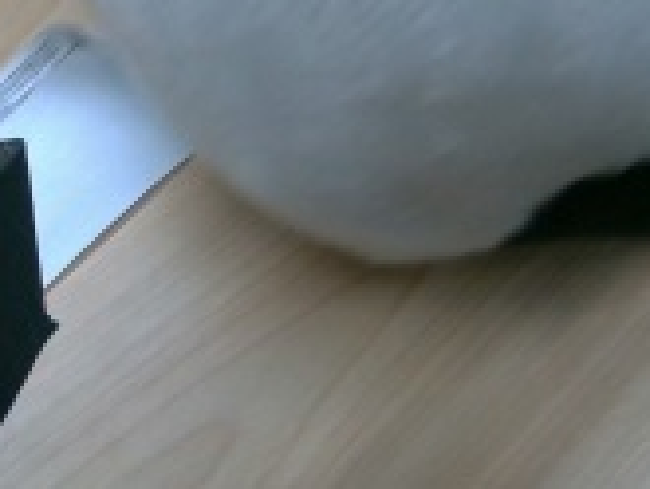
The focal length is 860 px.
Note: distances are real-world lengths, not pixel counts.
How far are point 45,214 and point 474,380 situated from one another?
89 millimetres

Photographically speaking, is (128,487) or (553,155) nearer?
(553,155)

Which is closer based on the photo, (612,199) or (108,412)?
(612,199)

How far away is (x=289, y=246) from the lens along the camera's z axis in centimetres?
16.6

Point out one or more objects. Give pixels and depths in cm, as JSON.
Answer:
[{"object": "white label", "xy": [53, 132], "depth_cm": 17.8}]

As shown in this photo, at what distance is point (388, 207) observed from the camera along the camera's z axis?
0.126 meters

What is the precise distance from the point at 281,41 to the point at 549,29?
3.3 centimetres

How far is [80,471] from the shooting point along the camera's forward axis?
145 millimetres

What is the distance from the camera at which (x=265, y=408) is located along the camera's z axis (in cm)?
15.0

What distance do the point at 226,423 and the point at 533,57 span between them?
8.2cm

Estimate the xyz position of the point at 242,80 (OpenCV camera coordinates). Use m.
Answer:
(-0.011, -0.022, 0.115)

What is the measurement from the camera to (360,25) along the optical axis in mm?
103

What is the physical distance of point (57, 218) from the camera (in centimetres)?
16.9

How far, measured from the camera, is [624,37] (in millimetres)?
102

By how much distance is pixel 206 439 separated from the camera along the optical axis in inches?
5.81

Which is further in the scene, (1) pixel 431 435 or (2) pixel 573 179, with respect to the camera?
(1) pixel 431 435

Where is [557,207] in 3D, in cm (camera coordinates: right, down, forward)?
(3.5, -0.6, 12.8)

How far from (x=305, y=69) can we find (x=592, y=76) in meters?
0.036
